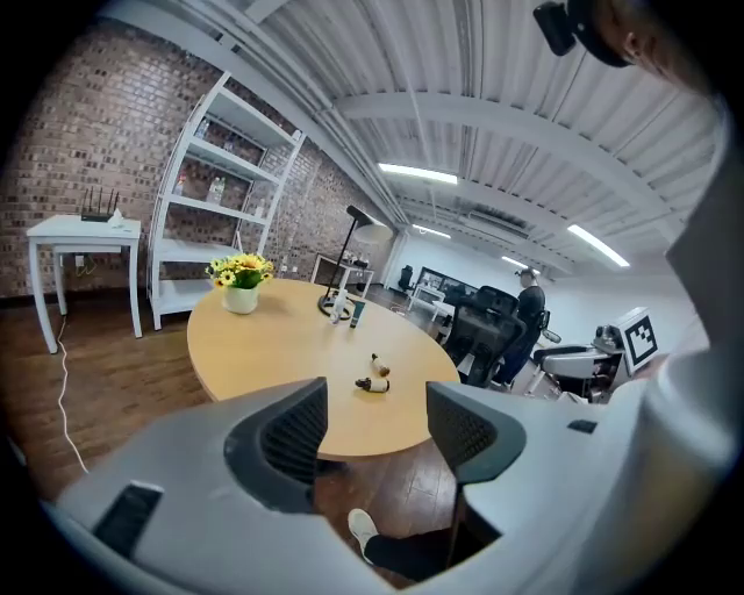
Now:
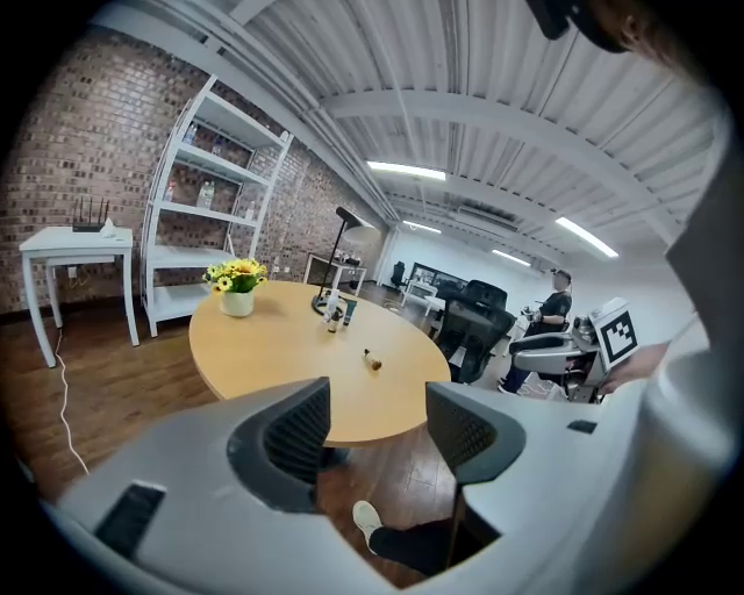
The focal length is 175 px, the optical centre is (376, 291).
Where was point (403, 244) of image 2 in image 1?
[412, 248]
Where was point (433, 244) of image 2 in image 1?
[441, 249]
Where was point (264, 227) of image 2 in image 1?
[273, 225]
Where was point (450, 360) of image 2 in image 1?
[458, 368]
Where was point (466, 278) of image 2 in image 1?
[475, 284]
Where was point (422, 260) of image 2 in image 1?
[430, 265]
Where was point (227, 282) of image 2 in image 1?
[230, 277]
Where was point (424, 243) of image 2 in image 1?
[433, 248]
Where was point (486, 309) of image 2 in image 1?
[495, 316]
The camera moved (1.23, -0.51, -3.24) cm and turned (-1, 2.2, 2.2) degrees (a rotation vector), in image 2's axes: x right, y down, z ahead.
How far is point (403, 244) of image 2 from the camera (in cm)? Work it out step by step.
Same point in image 1: (412, 248)
Lens distortion: small
Corrected for the turn = (412, 248) rotated by (1, -2.2, -2.2) degrees = (403, 244)
Shift in x = 403 - 403 = 0 px, too small to triangulate
Estimated depth ~ 548.5 cm
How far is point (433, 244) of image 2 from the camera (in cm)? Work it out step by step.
Same point in image 1: (441, 249)
Lens distortion: small
Corrected for the turn = (441, 249) rotated by (1, -2.2, -2.2) degrees = (432, 244)
Shift in x = 432 - 433 = -1 px, too small to triangulate
Estimated depth ~ 520.8 cm
